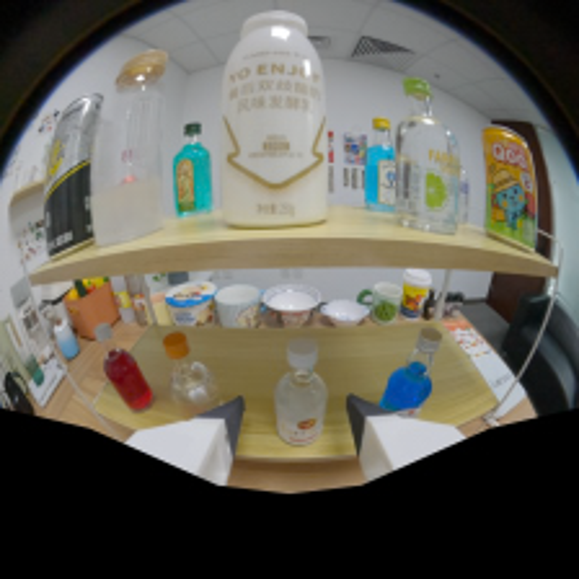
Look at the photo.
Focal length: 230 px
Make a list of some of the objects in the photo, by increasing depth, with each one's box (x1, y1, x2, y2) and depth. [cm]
1. clear bottle with green cap: [395, 78, 460, 235]; 7.7 cm
2. clear bottle with white cap: [274, 339, 328, 445]; 13.5 cm
3. blue liquid bottle: [380, 328, 442, 416]; 14.1 cm
4. clear bottle with orange cap: [163, 331, 222, 411]; 14.4 cm
5. red liquid bottle: [96, 323, 153, 411]; 15.2 cm
6. blue liquid bottle: [364, 119, 395, 212]; 16.1 cm
7. blue liquid bottle: [173, 124, 212, 217]; 17.2 cm
8. white yogurt bottle: [165, 282, 217, 326]; 51.5 cm
9. white mug: [215, 284, 261, 328]; 53.3 cm
10. white bowl: [261, 284, 321, 326]; 60.0 cm
11. white bowl: [321, 300, 370, 326]; 62.2 cm

